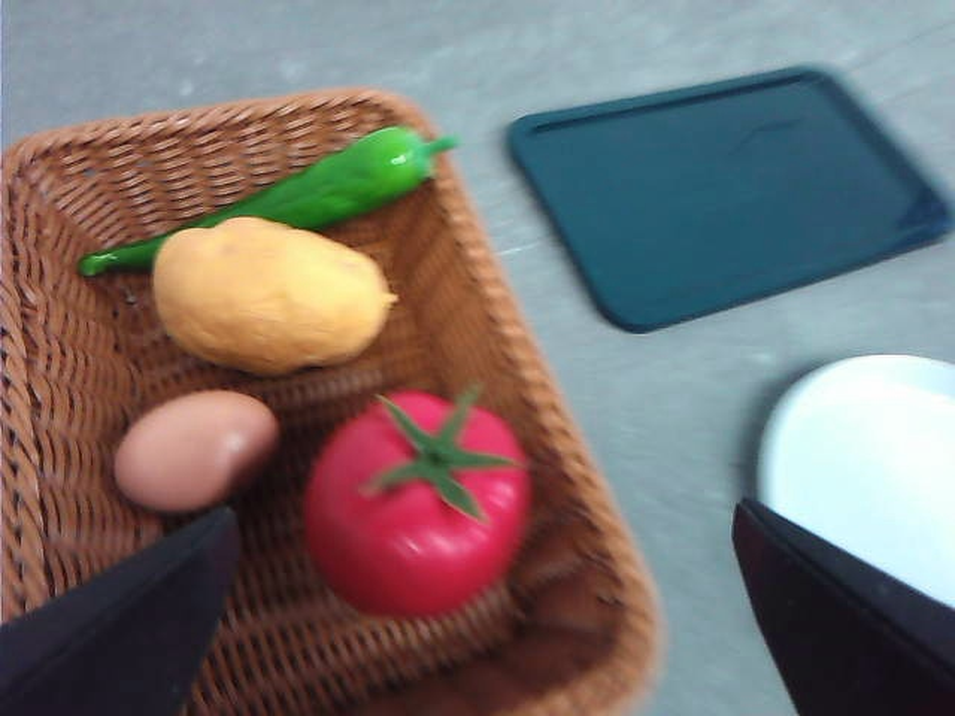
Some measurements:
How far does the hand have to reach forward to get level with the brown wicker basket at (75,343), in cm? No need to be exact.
16cm
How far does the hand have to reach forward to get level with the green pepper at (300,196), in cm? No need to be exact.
22cm
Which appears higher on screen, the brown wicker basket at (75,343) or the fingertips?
The brown wicker basket at (75,343)
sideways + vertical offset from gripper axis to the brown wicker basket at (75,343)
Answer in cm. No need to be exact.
Left by 17cm, then down by 2cm
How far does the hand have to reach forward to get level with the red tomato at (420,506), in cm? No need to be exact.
8cm
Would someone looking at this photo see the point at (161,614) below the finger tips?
Yes
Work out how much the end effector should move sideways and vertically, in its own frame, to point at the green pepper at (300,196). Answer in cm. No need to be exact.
Left by 9cm, then up by 3cm
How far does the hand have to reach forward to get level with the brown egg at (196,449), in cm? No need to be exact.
12cm
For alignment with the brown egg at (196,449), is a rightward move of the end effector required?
No
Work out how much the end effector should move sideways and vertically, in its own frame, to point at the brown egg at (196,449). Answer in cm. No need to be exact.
Left by 11cm, then down by 5cm
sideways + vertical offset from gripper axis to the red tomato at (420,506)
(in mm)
Left by 23mm, then down by 51mm
